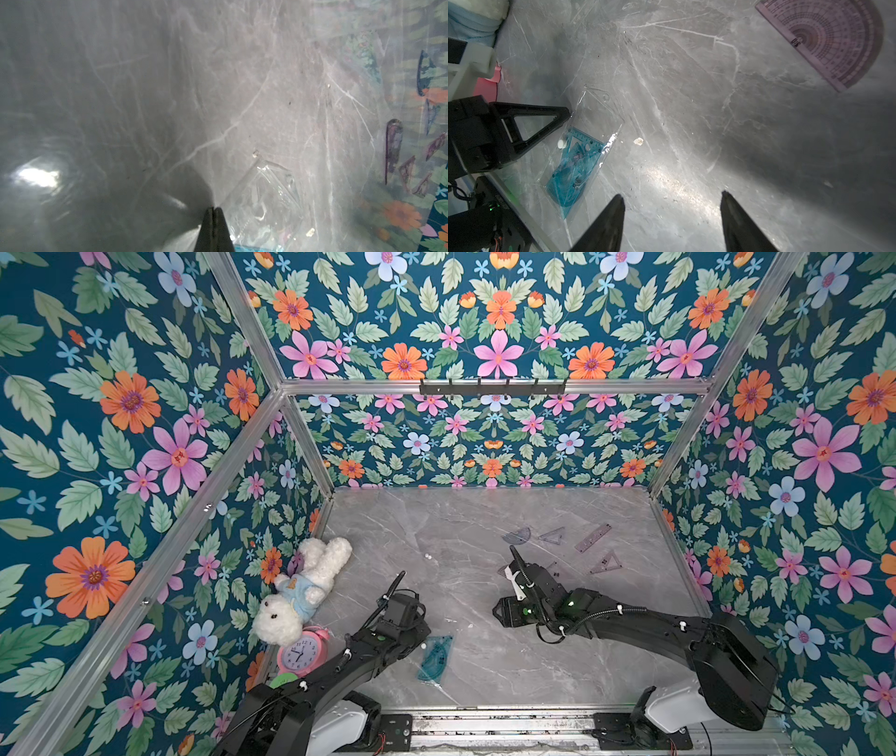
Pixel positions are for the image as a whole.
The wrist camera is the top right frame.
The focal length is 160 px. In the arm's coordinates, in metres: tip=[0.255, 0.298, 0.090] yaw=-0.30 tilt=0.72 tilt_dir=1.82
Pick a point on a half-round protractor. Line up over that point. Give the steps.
Half-round protractor: pixel (825, 32)
Going straight down, the gripper lands at: (701, 173)
Gap right in the picture ~ 0.106 m
Gap up in the picture ~ 0.114 m
Picture right, in the arm's axes = (cos(yaw), sin(yaw)) = (cos(-0.30), sin(-0.30)) = (0.955, -0.296)
Picture up, in the arm's axes = (-sin(yaw), cos(yaw)) = (0.296, 0.955)
Move = gap right * picture right + gap up * picture up = 0.106 * (0.955, -0.296) + 0.114 * (0.296, 0.955) = (0.135, 0.077) m
Goal = tip + move = (0.255, 0.298) + (0.135, 0.077) = (0.390, 0.375) m
Length of the move = sqrt(0.135**2 + 0.077**2) = 0.155 m
Lined up to begin with (within 0.02 m)? 0.155 >= 0.02, so no
